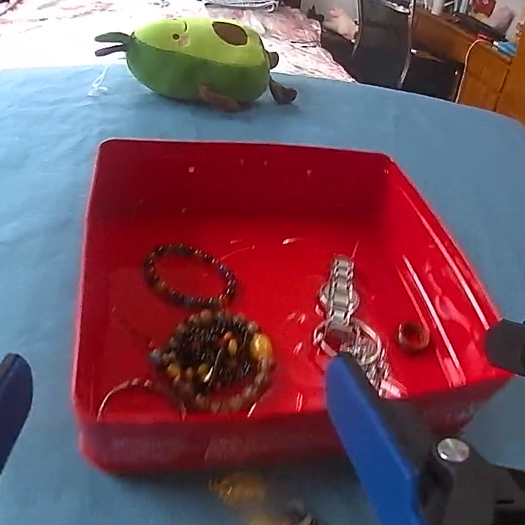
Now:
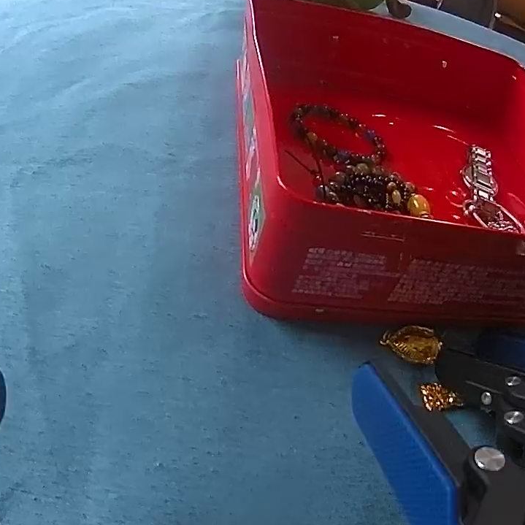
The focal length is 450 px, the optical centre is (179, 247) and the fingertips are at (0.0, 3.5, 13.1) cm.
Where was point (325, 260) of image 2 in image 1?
[130, 444]
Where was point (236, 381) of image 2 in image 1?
out of view
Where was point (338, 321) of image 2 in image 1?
[169, 474]
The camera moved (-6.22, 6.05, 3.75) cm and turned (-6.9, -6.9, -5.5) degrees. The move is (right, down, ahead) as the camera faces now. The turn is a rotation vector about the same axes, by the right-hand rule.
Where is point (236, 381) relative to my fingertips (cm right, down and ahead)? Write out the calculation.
Same point in image 1: out of view, so can't triangulate
Depth by eye ≈ 17.4 cm
Right of the camera ≈ 2.3 cm
Down from the camera ≈ 5.4 cm
From the fingertips = (right, down, depth) - fingertips = (2.3, 5.4, 17.4) - (0.0, 3.5, 13.1) = (2.3, 1.9, 4.3) cm
Between the fingers? no
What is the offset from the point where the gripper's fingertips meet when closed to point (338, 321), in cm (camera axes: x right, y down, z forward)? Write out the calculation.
Same point in image 1: (169, 474)
Lens distortion: too large to triangulate
Depth by eye ≈ 19.5 cm
Right of the camera ≈ 7.3 cm
Down from the camera ≈ 3.4 cm
From the fingertips = (right, down, depth) - fingertips = (7.3, 3.4, 19.5) - (0.0, 3.5, 13.1) = (7.3, -0.1, 6.4) cm
Between the fingers? no
